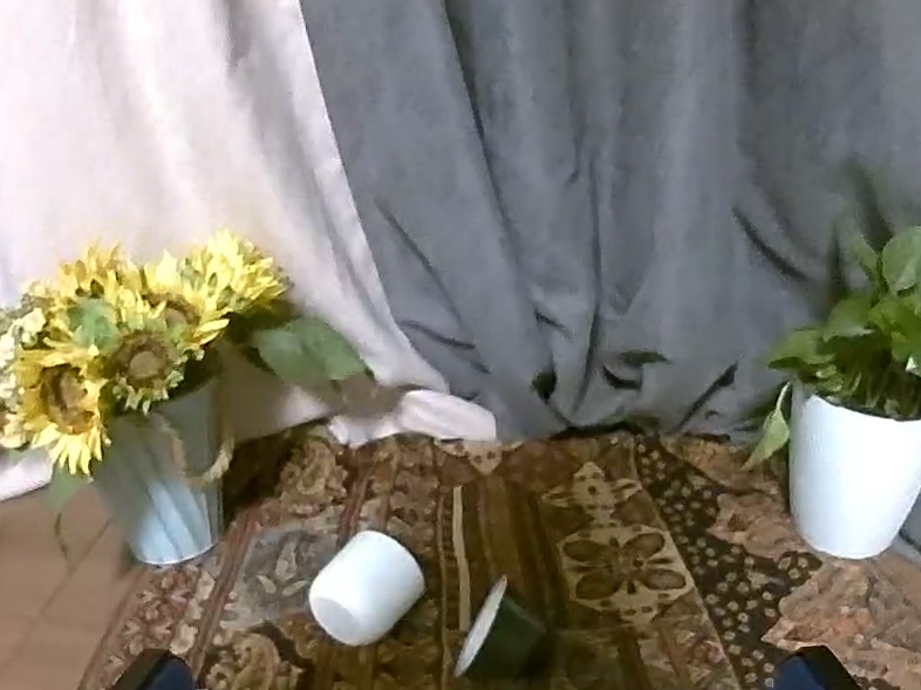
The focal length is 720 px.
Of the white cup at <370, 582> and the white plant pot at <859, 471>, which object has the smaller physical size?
The white cup
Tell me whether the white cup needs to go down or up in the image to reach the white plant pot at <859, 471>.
Up
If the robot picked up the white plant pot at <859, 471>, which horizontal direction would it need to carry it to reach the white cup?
Left
